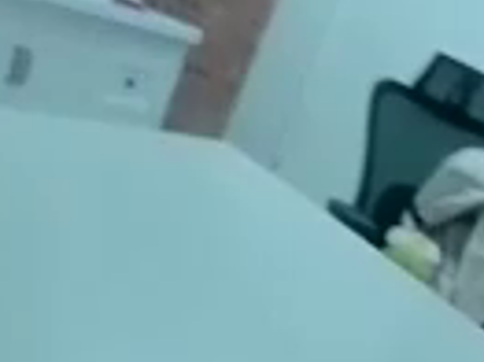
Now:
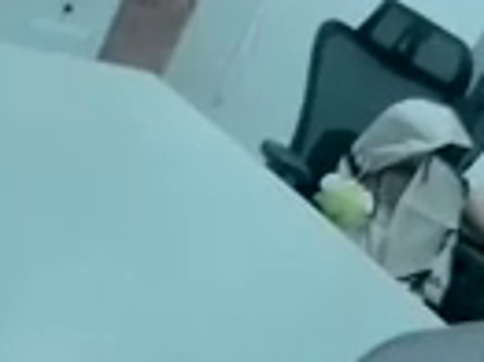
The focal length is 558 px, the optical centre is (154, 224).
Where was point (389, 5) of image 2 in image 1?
[439, 60]
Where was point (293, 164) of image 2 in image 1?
[358, 219]
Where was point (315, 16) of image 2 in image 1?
[368, 76]
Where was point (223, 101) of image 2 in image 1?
[283, 162]
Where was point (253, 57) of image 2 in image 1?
[309, 118]
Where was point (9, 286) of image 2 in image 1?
[145, 330]
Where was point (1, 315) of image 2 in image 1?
[144, 354]
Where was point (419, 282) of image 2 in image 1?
out of view
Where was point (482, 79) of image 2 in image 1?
out of view
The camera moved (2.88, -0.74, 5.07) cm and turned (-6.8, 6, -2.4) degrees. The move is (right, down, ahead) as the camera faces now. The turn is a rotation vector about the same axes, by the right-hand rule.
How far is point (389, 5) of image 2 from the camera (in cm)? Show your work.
In image 1: (439, 60)
Lens distortion: too large to triangulate
Depth: about 135.7 cm
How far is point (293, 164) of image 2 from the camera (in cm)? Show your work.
In image 1: (358, 219)
Lens distortion: too large to triangulate
Depth: about 111.6 cm
